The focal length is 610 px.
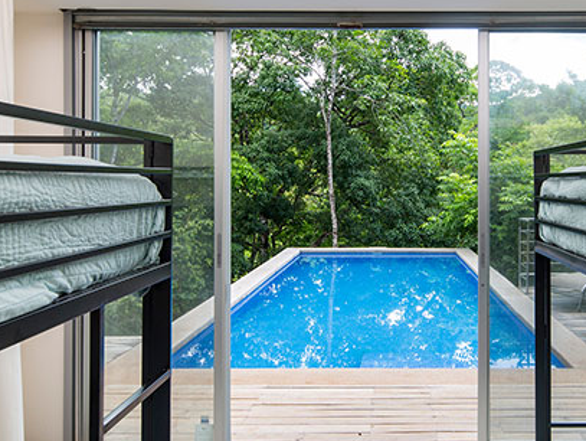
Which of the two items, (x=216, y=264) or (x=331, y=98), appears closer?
(x=216, y=264)

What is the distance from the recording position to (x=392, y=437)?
10.3 ft

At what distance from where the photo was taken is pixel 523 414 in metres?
2.83

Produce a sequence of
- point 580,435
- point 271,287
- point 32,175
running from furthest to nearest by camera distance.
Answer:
point 271,287
point 580,435
point 32,175

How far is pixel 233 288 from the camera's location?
645 centimetres

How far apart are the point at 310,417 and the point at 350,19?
218 cm

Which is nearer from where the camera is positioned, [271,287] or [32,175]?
[32,175]

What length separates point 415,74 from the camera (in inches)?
341

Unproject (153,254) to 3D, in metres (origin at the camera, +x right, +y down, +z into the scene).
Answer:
(-0.38, 0.10, 1.76)

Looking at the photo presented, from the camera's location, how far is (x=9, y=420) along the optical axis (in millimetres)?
2637

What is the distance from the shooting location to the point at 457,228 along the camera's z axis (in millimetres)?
8414

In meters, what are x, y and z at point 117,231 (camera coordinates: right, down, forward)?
(-0.40, 0.03, 1.49)

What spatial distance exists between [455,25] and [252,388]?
2.61m

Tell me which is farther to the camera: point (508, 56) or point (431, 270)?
point (431, 270)

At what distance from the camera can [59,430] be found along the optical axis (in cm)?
306

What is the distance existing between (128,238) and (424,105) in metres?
7.65

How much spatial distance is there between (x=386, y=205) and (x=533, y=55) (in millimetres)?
5916

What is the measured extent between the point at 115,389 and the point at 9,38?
1.65 metres

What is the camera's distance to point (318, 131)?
28.7 feet

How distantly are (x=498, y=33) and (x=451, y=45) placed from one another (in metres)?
6.06

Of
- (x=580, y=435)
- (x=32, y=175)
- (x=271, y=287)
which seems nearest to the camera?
(x=32, y=175)

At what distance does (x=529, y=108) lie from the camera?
2872 millimetres

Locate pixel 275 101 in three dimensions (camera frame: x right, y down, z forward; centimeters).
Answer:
(-22, -164, 866)
